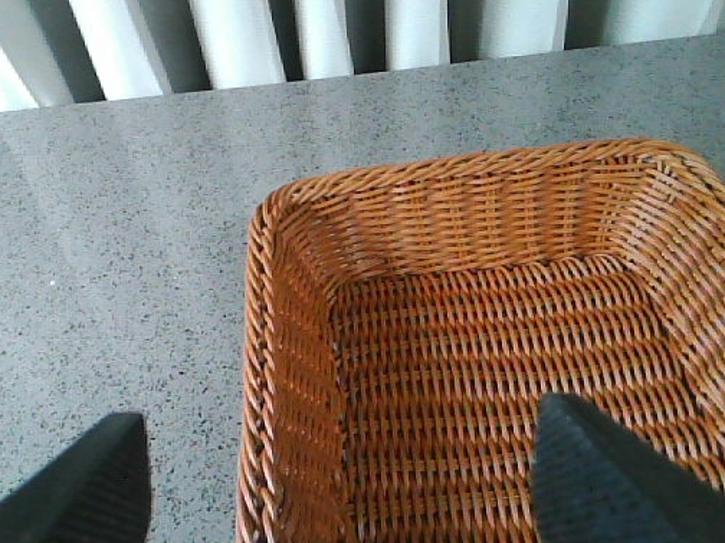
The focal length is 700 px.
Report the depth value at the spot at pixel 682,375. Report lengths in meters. Roughly 0.349 m from the viewpoint.
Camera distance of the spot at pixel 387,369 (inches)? Roughly 14.5 in from the viewpoint.
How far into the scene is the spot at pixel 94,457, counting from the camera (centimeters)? Close to 9.1 cm.
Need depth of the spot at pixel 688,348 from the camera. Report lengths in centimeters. Looks like 35.1 cm.
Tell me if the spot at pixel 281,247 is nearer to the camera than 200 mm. no
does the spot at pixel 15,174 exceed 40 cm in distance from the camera yes
